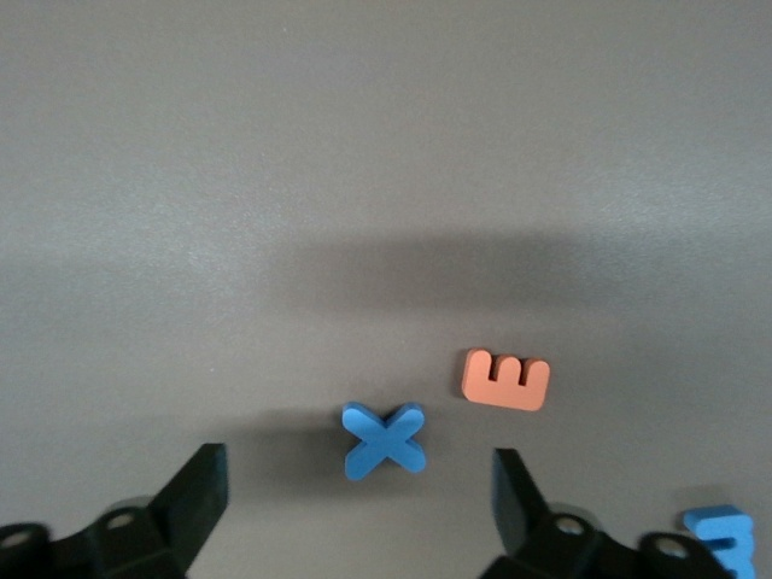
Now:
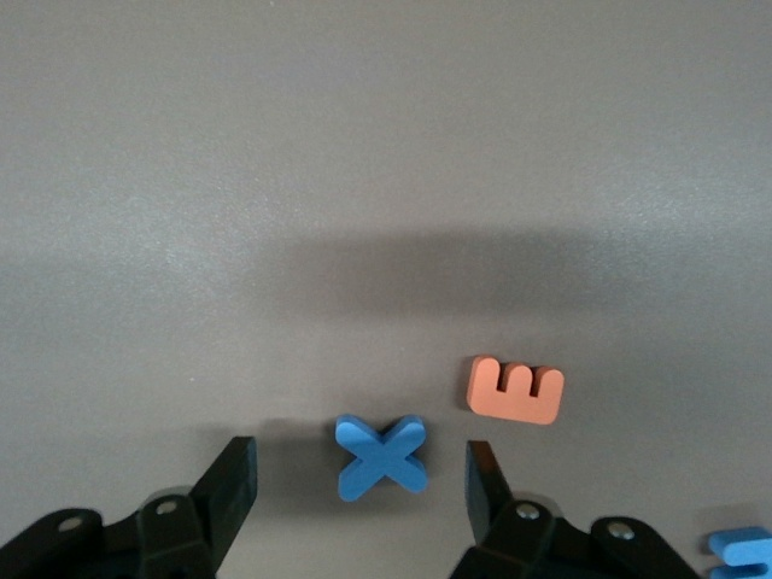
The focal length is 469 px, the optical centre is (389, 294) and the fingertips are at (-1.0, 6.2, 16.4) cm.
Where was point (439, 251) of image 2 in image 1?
[436, 253]
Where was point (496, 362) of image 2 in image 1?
[488, 354]
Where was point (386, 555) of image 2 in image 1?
[388, 530]
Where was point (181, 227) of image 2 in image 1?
[202, 232]
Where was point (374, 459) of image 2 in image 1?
[377, 442]
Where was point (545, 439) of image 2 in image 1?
[533, 424]
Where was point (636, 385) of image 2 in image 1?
[617, 375]
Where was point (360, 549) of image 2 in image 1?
[365, 524]
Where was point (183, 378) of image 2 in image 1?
[204, 369]
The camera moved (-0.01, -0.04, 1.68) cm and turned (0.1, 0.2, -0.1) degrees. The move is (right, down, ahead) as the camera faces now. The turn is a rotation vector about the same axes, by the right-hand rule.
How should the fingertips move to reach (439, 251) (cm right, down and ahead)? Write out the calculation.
Match in image 1: (436, 253)
Lens distortion: small
Without the rotation = (436, 253) rotated by (-0.1, -0.2, 0.1) degrees = (434, 254)
Disparity in x = 434 − 439 = -5 px, too small to triangulate
Depth by eye ≈ 16.7 cm
Right of the camera = (x − centre x) × depth ÷ focal length = (439 − 389) × 16.7 ÷ 469 = 1.8 cm
Down from the camera = (y − centre y) × depth ÷ focal length = (251 − 294) × 16.7 ÷ 469 = -1.5 cm
Offset = (right, down, depth) − fingertips = (1.8, -1.5, 16.7) − (-1.0, 6.2, 16.4) = (2.8, -7.7, 0.3) cm
Between the fingers? no
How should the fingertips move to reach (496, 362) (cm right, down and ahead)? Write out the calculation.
Match in image 1: (488, 354)
Lens distortion: small
Without the rotation = (488, 354) rotated by (-0.1, -0.2, 0.1) degrees = (486, 355)
Disparity in x = 486 − 496 = -10 px
Pixels from centre = 486 − 389 = 97 px
Depth = (focal length × move right − pixels from centre × move ahead) ÷ disparity = (469 × (-0.01) − 97 × 1.68) ÷ (-10) = (-4.69 − 162.96) ÷ (-10) = -167.65 ÷ (-10) = 16.8 cm
Right of the camera = (x − centre x) × depth ÷ focal length = (496 − 389) × 16.8 ÷ 469 = 3.8 cm
Down from the camera = (y − centre y) × depth ÷ focal length = (362 − 294) × 16.8 ÷ 469 = 2.4 cm
Offset = (right, down, depth) − fingertips = (3.8, 2.4, 16.8) − (-1.0, 6.2, 16.4) = (4.8, -3.8, 0.4) cm
Between the fingers? no
